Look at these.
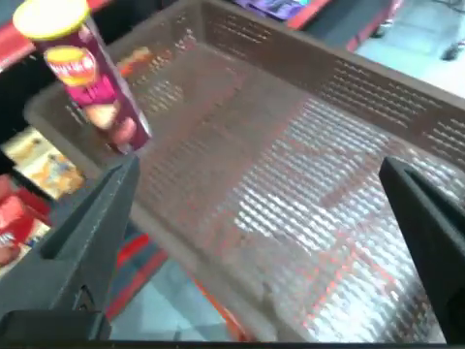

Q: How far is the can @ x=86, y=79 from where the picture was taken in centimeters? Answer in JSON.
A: {"answer_cm": 33.8}
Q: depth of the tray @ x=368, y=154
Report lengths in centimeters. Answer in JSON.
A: {"answer_cm": 43.2}
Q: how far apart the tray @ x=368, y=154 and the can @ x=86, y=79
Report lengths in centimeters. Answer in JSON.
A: {"answer_cm": 36.0}
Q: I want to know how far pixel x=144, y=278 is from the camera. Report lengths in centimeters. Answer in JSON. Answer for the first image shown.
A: {"answer_cm": 111.4}
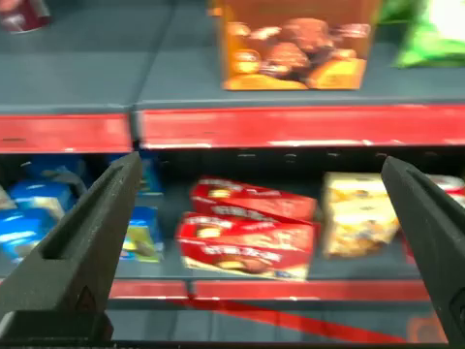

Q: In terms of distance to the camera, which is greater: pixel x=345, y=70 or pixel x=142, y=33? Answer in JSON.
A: {"answer": "pixel x=142, y=33"}
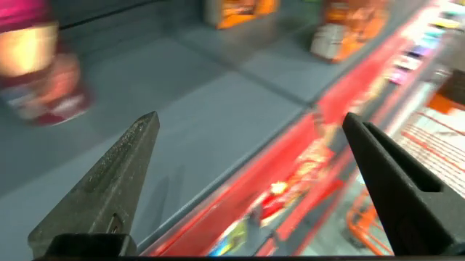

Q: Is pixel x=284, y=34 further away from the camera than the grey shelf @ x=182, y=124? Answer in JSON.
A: {"answer": true}
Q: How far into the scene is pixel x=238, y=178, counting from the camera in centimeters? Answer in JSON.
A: {"answer_cm": 21.9}
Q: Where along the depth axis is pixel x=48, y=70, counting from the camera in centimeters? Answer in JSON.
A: {"answer_cm": 23.2}
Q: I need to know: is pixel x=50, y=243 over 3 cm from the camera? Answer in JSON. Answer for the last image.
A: {"answer": true}
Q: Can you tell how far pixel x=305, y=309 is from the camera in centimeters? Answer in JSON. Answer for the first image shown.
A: {"answer_cm": 34.2}
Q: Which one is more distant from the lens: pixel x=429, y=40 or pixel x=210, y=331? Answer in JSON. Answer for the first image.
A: {"answer": "pixel x=429, y=40"}
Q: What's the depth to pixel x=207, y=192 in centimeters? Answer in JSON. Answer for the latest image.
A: {"answer_cm": 20.6}
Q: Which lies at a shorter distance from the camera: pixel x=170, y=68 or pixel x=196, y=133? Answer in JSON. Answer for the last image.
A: {"answer": "pixel x=196, y=133"}
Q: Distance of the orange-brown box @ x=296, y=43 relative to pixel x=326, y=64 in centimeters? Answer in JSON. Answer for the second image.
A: {"answer_cm": 3.8}
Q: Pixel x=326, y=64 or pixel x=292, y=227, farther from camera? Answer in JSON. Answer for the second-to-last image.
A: {"answer": "pixel x=292, y=227"}
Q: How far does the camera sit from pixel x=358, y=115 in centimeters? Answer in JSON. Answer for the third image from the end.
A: {"answer_cm": 46.0}
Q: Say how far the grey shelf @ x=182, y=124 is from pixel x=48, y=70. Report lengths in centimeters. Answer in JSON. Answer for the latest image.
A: {"answer_cm": 13.8}
